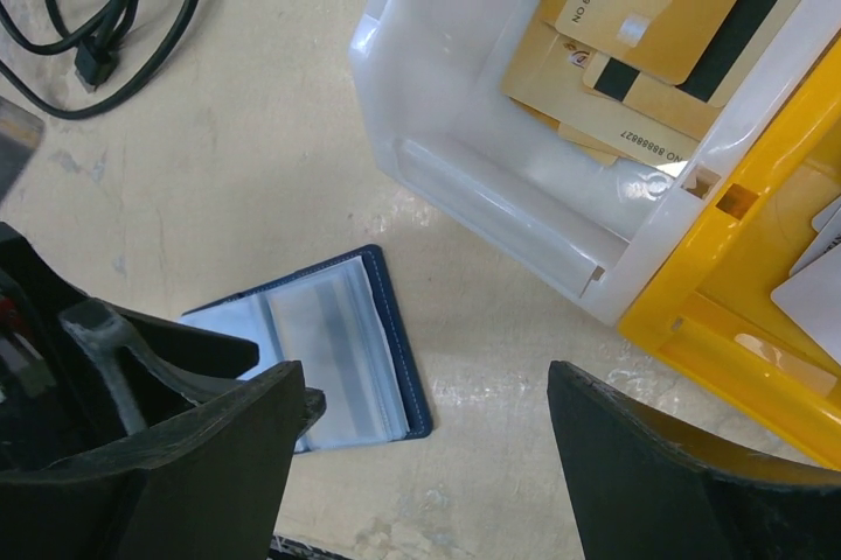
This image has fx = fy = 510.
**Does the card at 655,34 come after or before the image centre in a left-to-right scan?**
After

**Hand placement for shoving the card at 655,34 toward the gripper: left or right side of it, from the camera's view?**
Right

